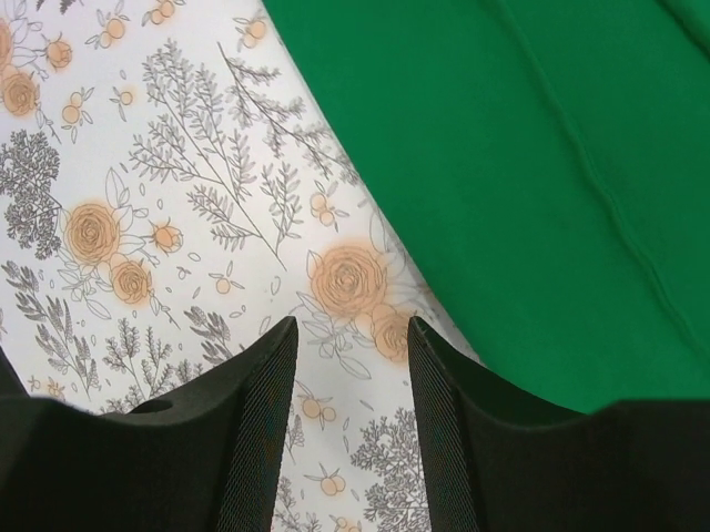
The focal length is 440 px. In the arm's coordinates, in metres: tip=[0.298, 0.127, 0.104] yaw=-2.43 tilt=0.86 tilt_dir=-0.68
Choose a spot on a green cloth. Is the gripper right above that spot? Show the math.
Green cloth: at (526, 137)
Spot straight below the gripper: (388, 300)
Gap right in the picture ≈ 0.070 m
Gap up in the picture ≈ 0.083 m
Picture right, in the arm's axes = (cos(yaw), sin(yaw)) = (cos(-2.43), sin(-2.43)) = (-0.757, -0.653)
Picture up, in the arm's axes = (-sin(yaw), cos(yaw)) = (0.653, -0.757)
Move = gap right · picture right + gap up · picture up = 0.070 · (-0.757, -0.653) + 0.083 · (0.653, -0.757) = (0.001, -0.109) m
New position = tip + move = (0.298, 0.127) + (0.001, -0.109) = (0.299, 0.018) m
Distance to move = √(0.001² + (-0.109)²) = 0.109 m
Lined up (within 0.02 m)? 0.109 ≥ 0.02, so no
